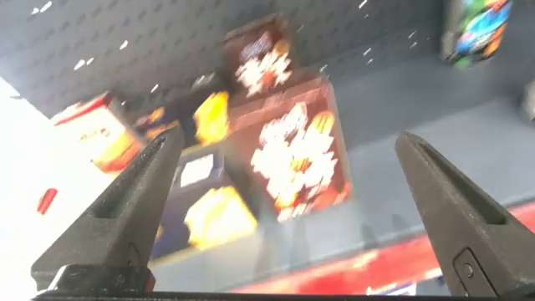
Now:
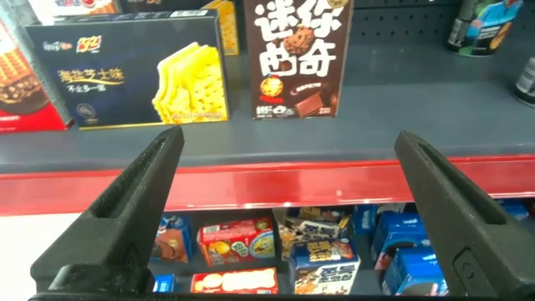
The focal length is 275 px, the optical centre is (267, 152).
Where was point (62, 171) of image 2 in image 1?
out of view
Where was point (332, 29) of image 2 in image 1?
[326, 149]
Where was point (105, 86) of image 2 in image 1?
hidden
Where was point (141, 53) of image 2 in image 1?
[171, 213]
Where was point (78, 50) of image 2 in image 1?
hidden
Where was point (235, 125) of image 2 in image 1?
[265, 232]
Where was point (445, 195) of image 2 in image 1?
on the gripper
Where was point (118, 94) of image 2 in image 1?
[162, 241]
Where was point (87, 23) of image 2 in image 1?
hidden
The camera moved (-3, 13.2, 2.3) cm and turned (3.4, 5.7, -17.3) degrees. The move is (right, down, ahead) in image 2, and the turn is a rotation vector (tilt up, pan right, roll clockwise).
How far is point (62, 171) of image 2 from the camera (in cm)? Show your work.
Match in image 1: out of view, so can't triangulate
Estimated depth ≈ 25.8 cm
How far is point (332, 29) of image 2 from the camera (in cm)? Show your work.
Match in image 1: (326, 149)
Lens distortion: small
With the camera's turn undone = (326, 149) rotated by (-3.4, -5.7, 17.3) degrees = (294, 178)
Disparity in y = 178 − 29 = 149 px
Pixels from centre = 178 − 152 = 26 px
Depth = (focal length × move down − pixels from centre × move ahead) ÷ disparity = (275 × 13.2 − 26 × 2.3) ÷ 149 = (3630 − 59.8) ÷ 149 = 3570.2 ÷ 149 = 24.0 cm
